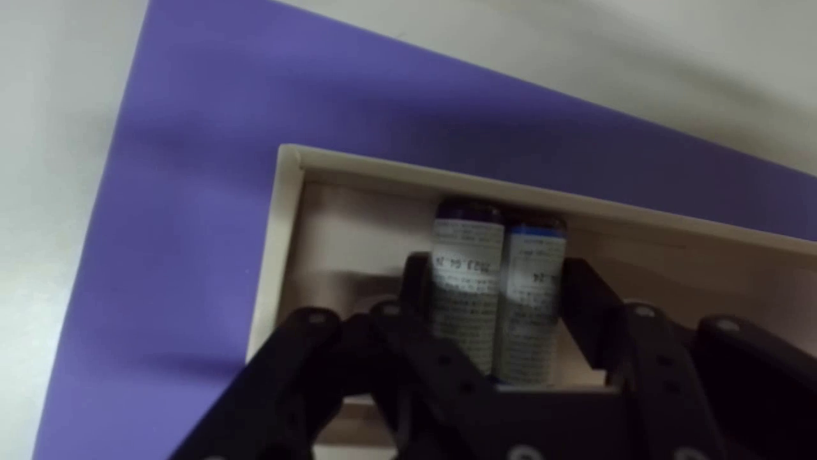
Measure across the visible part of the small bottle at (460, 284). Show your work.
Real size ≈ 2.2 cm
Endpoints: (432, 282), (499, 288)
Apparent size = √((499 - 432)² + (288 - 282)²) = 67 px
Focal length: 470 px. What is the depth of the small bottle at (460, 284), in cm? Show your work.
Distance from the camera = focal length · real size / apparent size = 470 · 2.2 / 67 = 15.4 cm
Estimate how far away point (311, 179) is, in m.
0.15
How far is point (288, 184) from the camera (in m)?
0.14
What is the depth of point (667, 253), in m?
0.20
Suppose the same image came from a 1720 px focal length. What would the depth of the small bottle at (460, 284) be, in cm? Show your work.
Distance from the camera = focal length · real size / apparent size = 1720 · 2.2 / 67 = 56.5 cm
